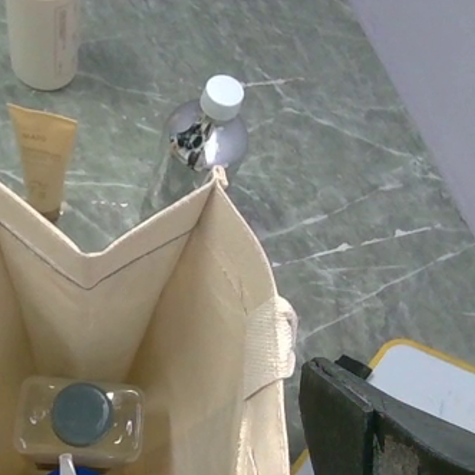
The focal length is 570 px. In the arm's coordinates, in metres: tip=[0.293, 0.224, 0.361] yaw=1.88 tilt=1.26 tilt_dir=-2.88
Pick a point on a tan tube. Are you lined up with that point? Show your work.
Tan tube: pixel (45, 134)
Spot straight below the gripper: (103, 447)
Offset right in the image ≈ -0.054 m
Offset up in the image ≈ 0.241 m
Image right, in the arm's axes = (cos(yaw), sin(yaw)) = (cos(1.88), sin(1.88)) = (-0.304, 0.953)
Image up, in the arm's axes = (-sin(yaw), cos(yaw)) = (-0.953, -0.304)
Move = offset right * image right + offset up * image up = -0.054 * (-0.304, 0.953) + 0.241 * (-0.953, -0.304) = (-0.213, -0.125) m
Goal = tip + move = (0.293, 0.224) + (-0.213, -0.125) = (0.080, 0.099) m
Length of the move = sqrt((-0.213)^2 + (-0.125)^2) = 0.247 m
Lined up (within 0.02 m)? 0.247 >= 0.02, so no
